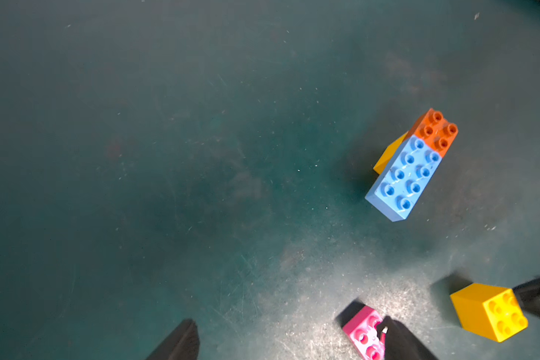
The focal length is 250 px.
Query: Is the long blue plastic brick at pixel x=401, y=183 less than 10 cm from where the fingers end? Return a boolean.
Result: false
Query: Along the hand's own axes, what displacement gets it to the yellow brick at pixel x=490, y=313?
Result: right 16.8 cm, down 8.9 cm, forward 8.3 cm
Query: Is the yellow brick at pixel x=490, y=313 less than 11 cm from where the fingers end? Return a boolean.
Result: false
